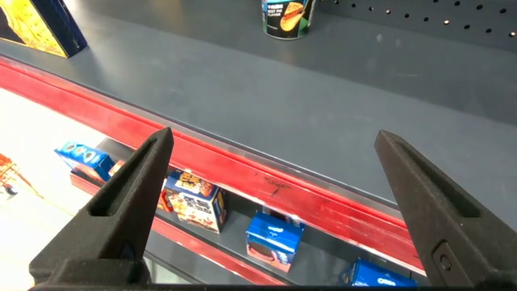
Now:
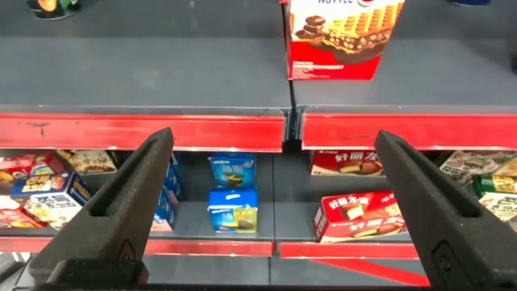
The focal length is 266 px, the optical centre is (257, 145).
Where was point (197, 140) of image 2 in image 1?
hidden
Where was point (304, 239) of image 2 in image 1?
out of view
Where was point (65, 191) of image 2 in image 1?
[211, 200]
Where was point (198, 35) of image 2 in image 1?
[438, 106]
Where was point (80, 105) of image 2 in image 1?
[319, 166]
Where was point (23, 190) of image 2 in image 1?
[176, 184]
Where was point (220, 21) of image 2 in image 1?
[463, 92]
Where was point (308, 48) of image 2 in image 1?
out of view
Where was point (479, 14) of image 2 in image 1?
out of view
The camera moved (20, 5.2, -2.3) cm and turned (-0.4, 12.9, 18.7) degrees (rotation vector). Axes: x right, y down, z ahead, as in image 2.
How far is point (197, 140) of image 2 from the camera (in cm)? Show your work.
In image 1: hidden, so can't triangulate
Depth by eye ≈ 29.6 cm
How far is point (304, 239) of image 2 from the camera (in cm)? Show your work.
In image 1: out of view, so can't triangulate
Depth by eye ≈ 56.6 cm
